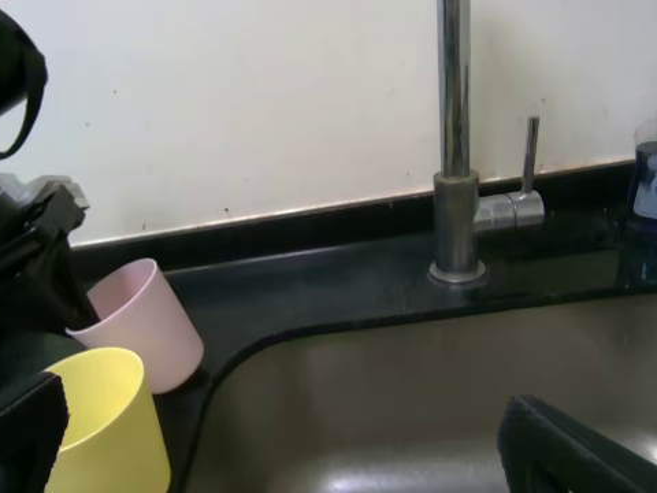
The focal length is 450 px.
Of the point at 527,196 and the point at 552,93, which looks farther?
the point at 552,93

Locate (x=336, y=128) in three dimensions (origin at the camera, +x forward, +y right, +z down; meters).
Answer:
(0.483, 0.007, -0.126)

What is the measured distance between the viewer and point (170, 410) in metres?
0.32

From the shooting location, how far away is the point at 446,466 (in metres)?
0.45

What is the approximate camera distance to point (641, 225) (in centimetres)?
46.9

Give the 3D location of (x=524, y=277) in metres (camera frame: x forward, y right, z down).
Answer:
(0.425, 0.176, 0.028)

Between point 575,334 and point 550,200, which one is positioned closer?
point 575,334

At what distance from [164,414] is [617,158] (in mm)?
521

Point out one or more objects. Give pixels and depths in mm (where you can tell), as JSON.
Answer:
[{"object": "yellow cup", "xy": [108, 412]}, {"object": "pink cup", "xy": [137, 336], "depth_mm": 298}]

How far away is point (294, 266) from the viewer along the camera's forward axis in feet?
1.65

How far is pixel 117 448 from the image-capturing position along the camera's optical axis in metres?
0.21

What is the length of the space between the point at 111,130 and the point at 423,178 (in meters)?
0.35

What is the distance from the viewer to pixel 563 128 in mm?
498

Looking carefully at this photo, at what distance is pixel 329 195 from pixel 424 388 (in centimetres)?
22.8

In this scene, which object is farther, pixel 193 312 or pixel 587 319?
pixel 193 312

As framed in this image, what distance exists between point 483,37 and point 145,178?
38.3 cm

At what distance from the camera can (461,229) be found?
41.2 cm

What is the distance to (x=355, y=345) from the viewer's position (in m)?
0.40
